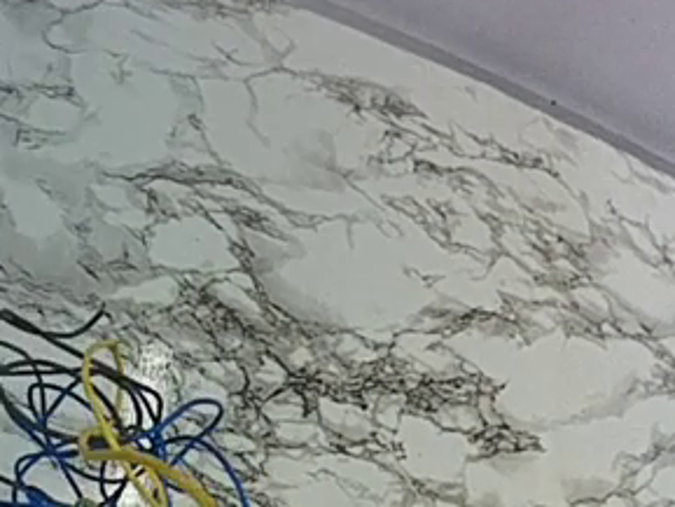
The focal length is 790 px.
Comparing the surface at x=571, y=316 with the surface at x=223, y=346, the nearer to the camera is the surface at x=223, y=346.
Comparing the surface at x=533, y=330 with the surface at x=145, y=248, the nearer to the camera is the surface at x=145, y=248.
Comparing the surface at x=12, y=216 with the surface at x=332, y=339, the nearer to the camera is the surface at x=12, y=216.
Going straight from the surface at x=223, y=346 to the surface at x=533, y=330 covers 25.3 cm.
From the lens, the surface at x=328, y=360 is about 50.2 cm away.
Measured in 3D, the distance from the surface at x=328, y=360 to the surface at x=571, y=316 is 23.1 cm.
